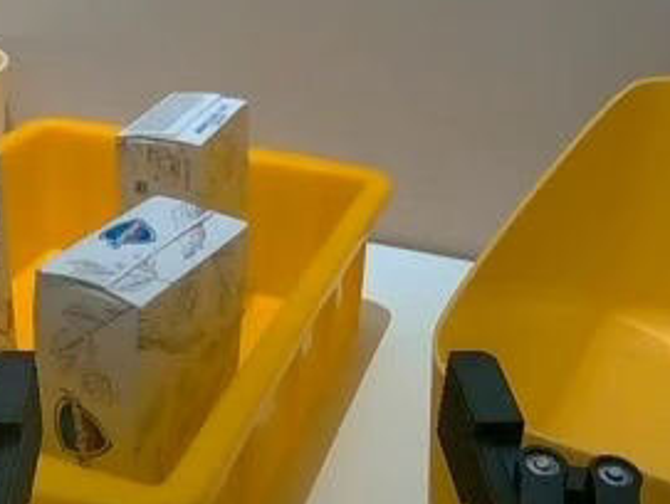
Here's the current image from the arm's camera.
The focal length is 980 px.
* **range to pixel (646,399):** 42.3 cm.
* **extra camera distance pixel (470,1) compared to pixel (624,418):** 6.6 cm.
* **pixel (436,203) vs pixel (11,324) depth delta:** 16.8 cm.
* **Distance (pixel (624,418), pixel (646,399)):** 1.9 cm.
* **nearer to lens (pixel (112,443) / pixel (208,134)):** Pixel (112,443).
